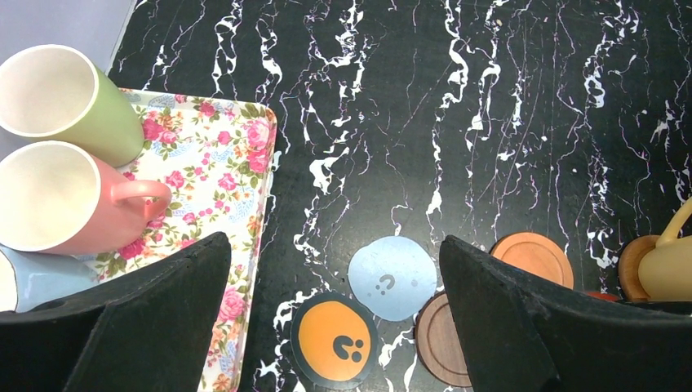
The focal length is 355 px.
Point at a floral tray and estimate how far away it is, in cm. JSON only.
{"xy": [237, 188], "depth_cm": 36.7}
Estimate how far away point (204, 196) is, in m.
0.363
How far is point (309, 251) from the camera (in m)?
0.360
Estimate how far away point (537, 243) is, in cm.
36.7
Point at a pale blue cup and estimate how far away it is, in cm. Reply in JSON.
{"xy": [25, 278], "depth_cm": 23.9}
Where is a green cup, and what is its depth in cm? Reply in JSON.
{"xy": [65, 101], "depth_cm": 32.0}
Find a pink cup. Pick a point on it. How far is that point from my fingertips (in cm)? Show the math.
Where the fingertips would meet: at (333, 241), depth ≈ 14.9 cm
Pink cup: at (61, 197), depth ≈ 30.2 cm
Forward = object depth - fingertip depth = 30.2 - 14.9 = 15.3 cm
Right of the fingertips ≈ -23.8 cm
Down from the fingertips ≈ -2.0 cm
Total distance = √(forward² + right² + down²) = √(15.3² + (-23.8)² + (-2.0)²) = 28.4 cm
